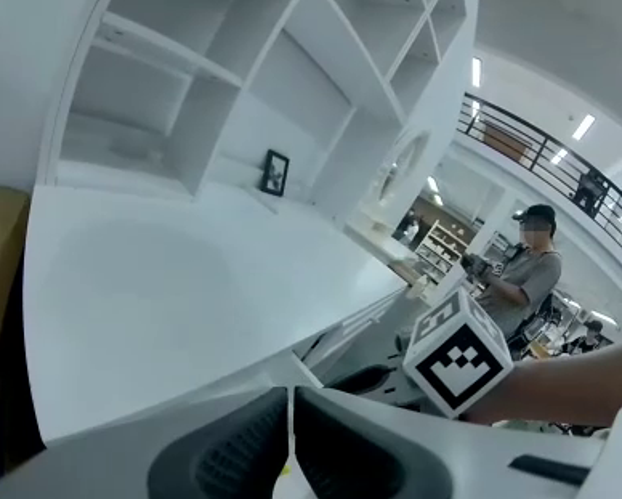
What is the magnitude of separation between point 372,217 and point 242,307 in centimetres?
145.8

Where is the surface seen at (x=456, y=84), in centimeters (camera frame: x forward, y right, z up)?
(161.3, 116.0, 131.3)

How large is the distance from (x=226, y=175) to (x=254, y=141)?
15.0 centimetres

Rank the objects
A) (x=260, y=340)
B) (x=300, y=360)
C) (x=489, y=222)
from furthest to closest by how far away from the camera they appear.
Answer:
(x=489, y=222) > (x=300, y=360) > (x=260, y=340)

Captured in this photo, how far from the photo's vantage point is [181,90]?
1.667ft

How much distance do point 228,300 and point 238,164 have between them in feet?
2.03

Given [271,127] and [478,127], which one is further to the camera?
[478,127]

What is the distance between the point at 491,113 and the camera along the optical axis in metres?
3.46

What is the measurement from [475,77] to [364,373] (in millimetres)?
5358

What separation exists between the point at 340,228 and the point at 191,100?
76.3 cm

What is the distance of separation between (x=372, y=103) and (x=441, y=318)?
3.055ft

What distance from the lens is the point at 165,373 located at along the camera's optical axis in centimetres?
15.2

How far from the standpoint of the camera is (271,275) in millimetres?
383

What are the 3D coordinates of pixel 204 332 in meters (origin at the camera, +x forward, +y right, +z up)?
(0.209, -0.101, -0.079)

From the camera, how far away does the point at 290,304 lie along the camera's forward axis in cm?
33.7

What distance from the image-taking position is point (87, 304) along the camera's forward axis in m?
0.15

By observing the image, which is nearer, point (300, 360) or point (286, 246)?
point (300, 360)

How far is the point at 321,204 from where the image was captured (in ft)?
3.70

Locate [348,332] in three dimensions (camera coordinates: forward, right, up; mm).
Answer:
(543, 89, -192)

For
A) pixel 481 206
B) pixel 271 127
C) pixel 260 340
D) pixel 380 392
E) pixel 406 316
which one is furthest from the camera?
pixel 481 206

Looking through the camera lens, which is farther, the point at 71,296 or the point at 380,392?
the point at 380,392

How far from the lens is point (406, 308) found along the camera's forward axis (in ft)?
10.98

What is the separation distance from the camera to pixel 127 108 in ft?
1.43
